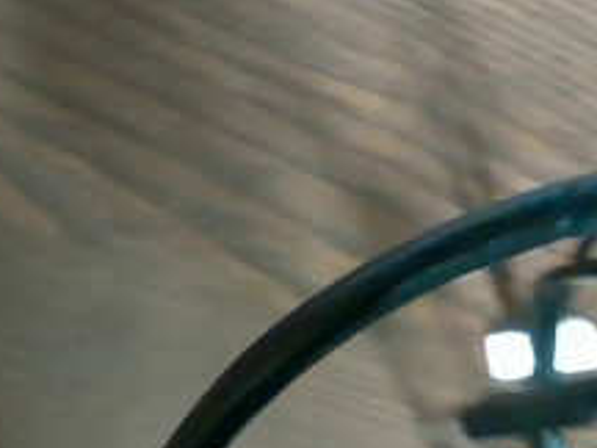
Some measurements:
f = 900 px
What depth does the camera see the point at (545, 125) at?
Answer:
29.6 centimeters.
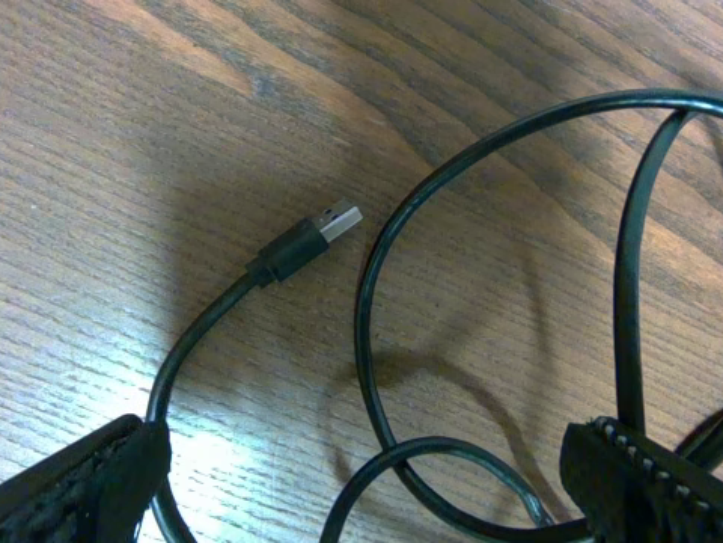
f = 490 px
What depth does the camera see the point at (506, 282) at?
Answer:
15.8 centimeters.
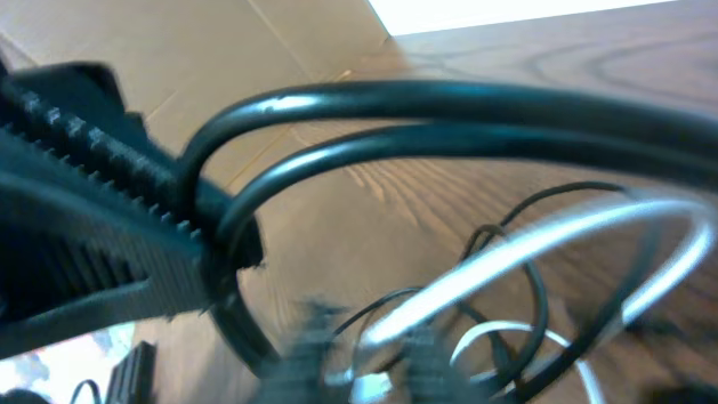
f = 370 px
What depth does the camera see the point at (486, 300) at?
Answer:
27.6 centimeters.
